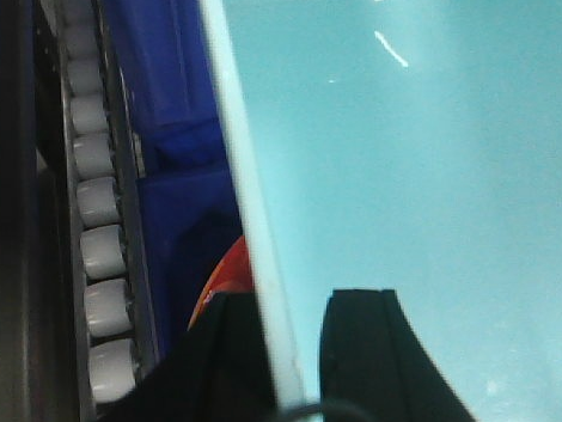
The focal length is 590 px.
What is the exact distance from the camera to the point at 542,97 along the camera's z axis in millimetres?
228

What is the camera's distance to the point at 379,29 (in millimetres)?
230

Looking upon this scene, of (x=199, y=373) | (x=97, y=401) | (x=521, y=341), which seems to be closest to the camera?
(x=199, y=373)

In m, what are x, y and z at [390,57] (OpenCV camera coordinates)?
(0.043, -0.060, 0.227)

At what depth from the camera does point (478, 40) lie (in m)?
0.23

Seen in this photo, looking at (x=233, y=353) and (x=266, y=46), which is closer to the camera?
(x=233, y=353)

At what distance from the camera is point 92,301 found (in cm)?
36.6

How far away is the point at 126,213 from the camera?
1.315ft

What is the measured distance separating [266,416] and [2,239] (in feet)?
1.12

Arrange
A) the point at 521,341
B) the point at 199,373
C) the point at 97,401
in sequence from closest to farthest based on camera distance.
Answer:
1. the point at 199,373
2. the point at 521,341
3. the point at 97,401

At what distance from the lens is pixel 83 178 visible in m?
0.41

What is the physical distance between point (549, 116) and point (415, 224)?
0.07 m

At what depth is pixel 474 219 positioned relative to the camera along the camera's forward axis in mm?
216

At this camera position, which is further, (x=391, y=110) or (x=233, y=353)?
(x=391, y=110)

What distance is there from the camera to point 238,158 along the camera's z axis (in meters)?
0.12

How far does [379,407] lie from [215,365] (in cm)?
2.6

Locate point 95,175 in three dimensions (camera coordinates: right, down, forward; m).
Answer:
(-0.128, -0.025, 0.413)

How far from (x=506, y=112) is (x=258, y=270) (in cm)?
15.9

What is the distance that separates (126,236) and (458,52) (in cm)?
24.9

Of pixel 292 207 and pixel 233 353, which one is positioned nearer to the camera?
pixel 233 353

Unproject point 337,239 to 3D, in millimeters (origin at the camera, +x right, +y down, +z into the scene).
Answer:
(21, 10, 216)

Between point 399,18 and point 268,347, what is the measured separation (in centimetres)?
17.4

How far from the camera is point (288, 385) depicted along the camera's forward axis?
91mm
